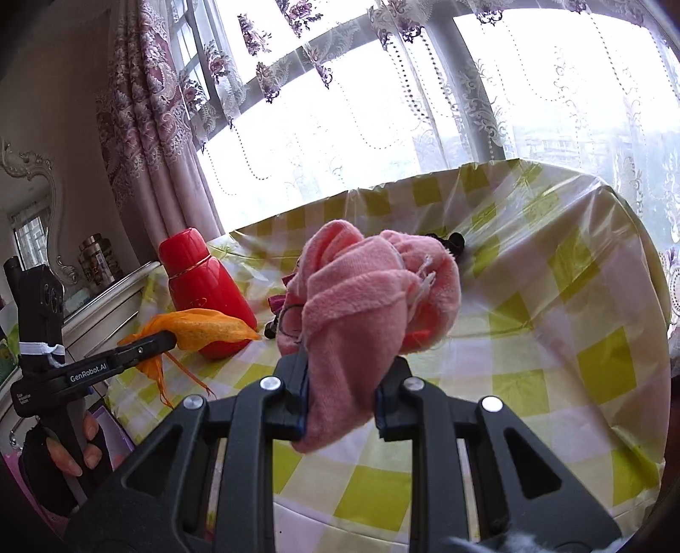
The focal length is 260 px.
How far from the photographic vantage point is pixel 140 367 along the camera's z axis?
0.163m

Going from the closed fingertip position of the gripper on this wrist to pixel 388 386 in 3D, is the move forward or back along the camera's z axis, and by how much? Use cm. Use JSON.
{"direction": "back", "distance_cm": 4.9}

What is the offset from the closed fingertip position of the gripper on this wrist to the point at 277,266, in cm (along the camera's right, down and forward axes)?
(-16.4, -3.6, 50.9)

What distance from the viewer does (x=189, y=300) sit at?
0.385 m

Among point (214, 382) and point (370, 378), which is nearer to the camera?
point (370, 378)

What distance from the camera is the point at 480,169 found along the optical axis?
1.481ft

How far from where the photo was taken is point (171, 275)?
38.9 cm

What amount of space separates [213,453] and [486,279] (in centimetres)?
35.6

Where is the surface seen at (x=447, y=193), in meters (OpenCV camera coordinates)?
(0.211, -0.146, 0.485)

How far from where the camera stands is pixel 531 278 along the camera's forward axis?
24.6 centimetres

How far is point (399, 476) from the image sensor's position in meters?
0.161

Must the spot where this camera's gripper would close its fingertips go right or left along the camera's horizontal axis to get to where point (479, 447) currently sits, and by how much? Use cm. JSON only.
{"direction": "right", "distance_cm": 3.8}

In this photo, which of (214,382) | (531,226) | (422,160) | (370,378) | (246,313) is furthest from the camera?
(422,160)

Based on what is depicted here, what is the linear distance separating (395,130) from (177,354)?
0.701m

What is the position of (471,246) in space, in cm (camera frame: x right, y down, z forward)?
(21.1, -3.3, 39.2)

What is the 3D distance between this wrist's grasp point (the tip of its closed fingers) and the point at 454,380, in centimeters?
17.7

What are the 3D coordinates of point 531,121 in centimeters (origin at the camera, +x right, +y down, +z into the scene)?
(41.4, -31.7, 39.7)

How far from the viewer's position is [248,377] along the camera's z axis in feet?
1.146

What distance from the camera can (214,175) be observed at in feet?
2.474

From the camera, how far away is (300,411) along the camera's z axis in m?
0.072

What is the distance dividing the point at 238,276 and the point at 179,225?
23.3 centimetres

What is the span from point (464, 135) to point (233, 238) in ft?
2.263

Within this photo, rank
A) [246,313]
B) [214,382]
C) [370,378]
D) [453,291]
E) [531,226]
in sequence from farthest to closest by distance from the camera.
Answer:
[246,313] > [214,382] > [531,226] > [453,291] > [370,378]

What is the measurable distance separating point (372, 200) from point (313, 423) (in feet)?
1.748

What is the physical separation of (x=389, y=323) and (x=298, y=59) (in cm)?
74.7

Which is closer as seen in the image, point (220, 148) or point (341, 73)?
point (341, 73)

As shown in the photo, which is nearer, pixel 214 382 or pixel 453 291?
pixel 453 291
